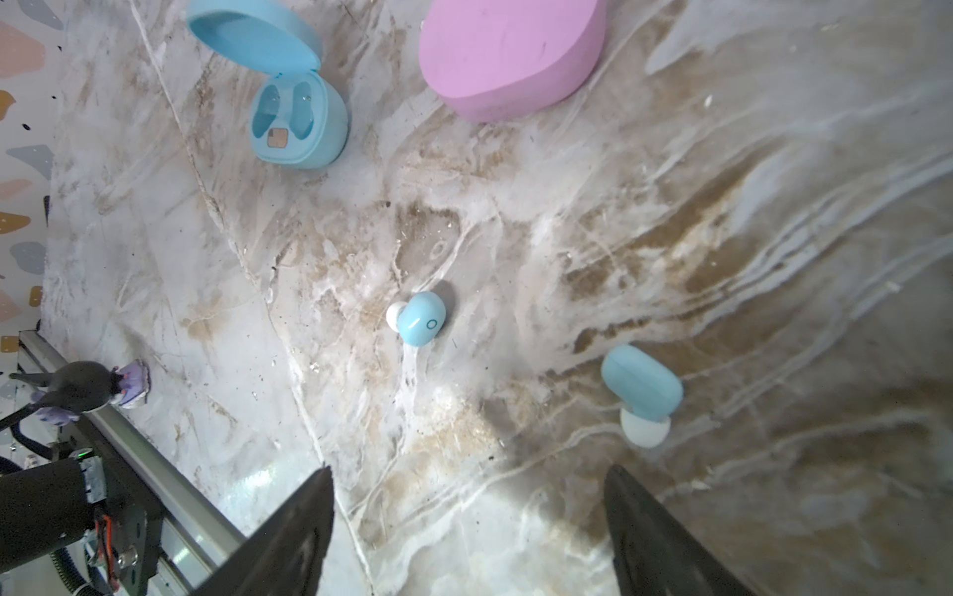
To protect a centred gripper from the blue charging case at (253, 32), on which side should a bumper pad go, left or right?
left
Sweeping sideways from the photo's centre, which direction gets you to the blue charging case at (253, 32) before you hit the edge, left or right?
left
